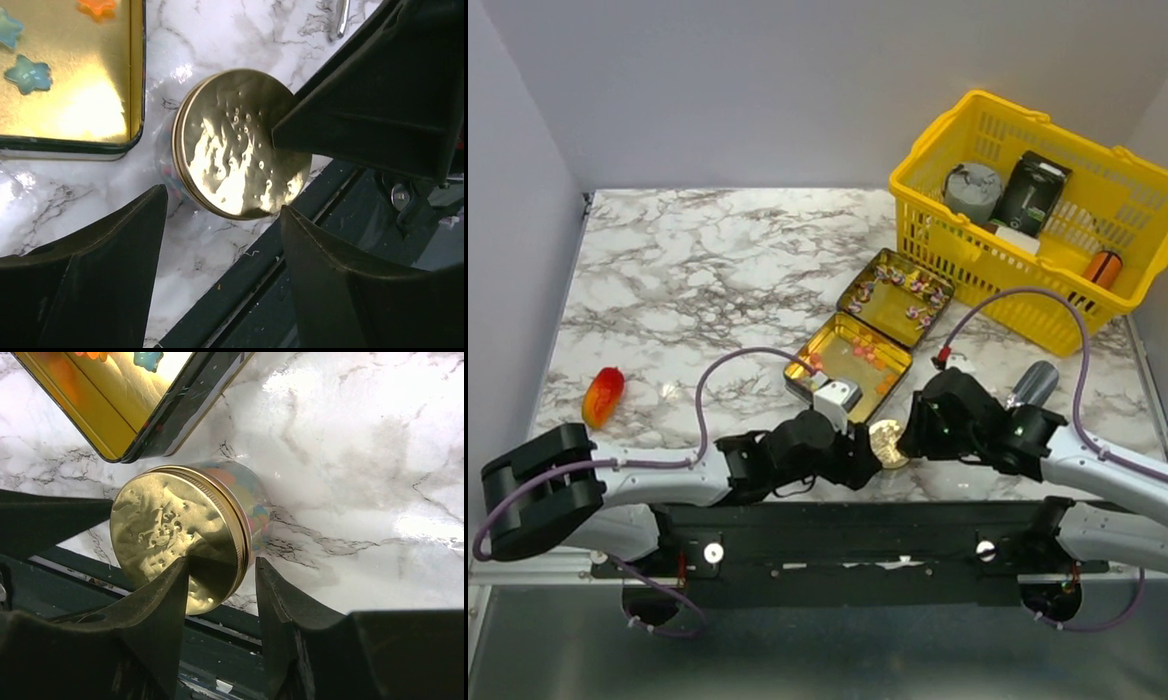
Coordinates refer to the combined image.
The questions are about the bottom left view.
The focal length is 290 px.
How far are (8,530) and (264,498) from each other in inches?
6.00

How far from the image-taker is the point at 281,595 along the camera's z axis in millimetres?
92

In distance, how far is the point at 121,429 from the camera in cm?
19.9

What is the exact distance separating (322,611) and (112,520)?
0.428 feet

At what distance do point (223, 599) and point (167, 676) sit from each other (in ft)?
0.184

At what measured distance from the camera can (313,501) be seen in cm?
18.4

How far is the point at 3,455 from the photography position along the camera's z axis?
0.282 m

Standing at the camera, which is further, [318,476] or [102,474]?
[102,474]

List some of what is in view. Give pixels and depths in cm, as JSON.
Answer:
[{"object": "jar", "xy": [174, 540], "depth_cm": 14.9}]

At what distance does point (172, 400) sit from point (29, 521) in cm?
10.7

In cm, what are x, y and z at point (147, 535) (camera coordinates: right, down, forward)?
(-4.7, 0.4, 15.5)

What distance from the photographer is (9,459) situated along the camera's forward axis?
0.281m

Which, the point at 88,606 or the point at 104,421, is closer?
the point at 104,421

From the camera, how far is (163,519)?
0.148 meters

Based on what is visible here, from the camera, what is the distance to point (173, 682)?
4.20 inches

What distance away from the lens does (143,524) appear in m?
0.155

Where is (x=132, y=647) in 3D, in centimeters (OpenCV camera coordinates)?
(-2.3, 2.7, 6.4)
